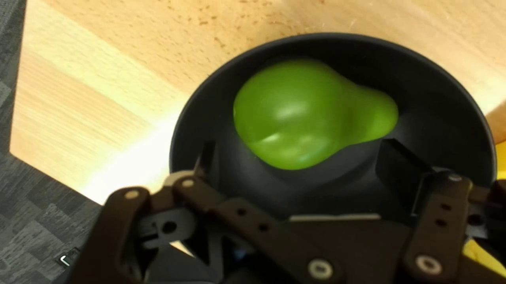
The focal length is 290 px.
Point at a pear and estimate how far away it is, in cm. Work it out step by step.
Position in the image: (308, 114)
Edge pixels: (292, 59), (332, 155)
Span in the image = √((332 - 292)² + (155 - 59)²) = 104 px
True span ≈ 5.1 cm
Distance from the camera = focal length · true span / span in the image = 290 · 5.1 / 104 = 14.2 cm
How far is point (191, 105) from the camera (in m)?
0.15
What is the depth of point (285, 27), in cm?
18.3
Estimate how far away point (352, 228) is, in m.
0.09
